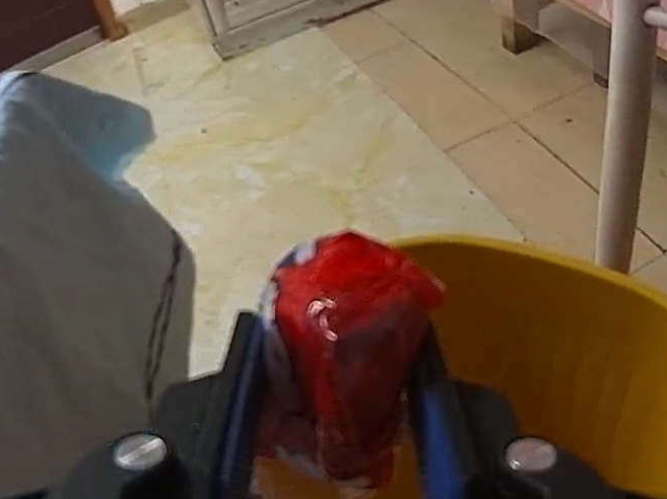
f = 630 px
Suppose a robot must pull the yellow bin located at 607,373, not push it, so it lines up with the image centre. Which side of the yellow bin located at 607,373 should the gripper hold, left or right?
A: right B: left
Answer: B: left
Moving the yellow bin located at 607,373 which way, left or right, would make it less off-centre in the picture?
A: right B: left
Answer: B: left
